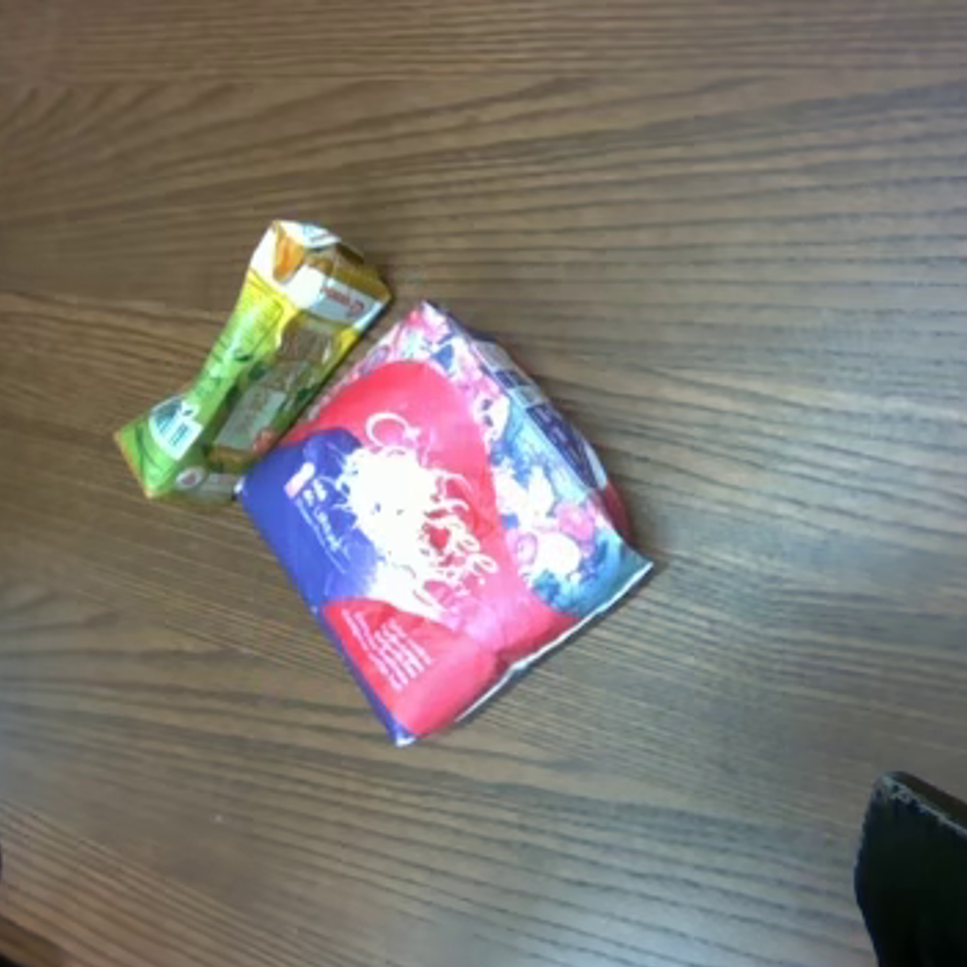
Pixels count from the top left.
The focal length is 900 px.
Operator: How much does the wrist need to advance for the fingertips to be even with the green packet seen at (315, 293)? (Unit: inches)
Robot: 11.9
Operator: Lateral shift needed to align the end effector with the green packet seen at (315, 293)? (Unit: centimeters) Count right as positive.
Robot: -4.7
